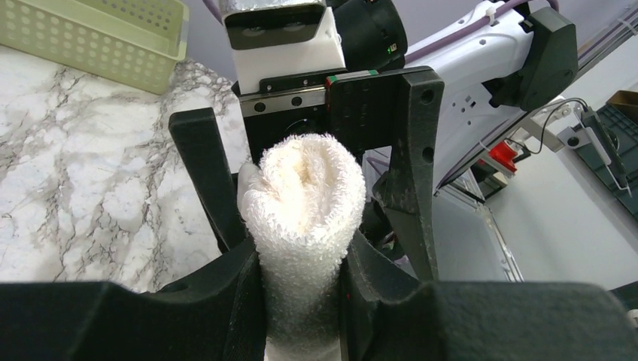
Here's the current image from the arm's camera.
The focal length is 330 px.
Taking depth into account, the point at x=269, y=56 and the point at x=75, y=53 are 47.0 cm apart.
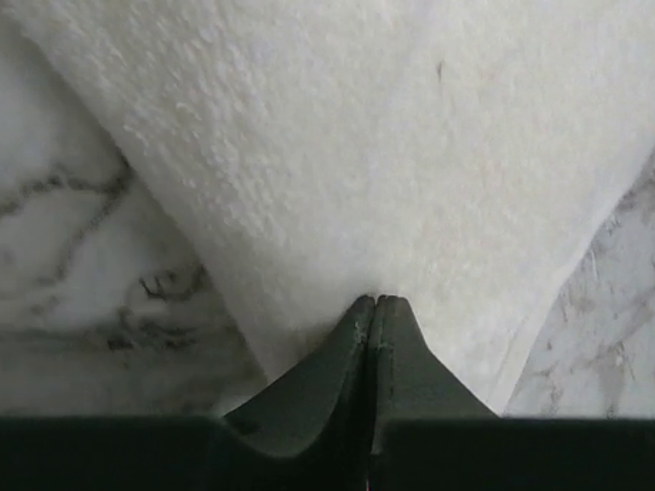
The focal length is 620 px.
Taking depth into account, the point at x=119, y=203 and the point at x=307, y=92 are 4.1 cm apart.
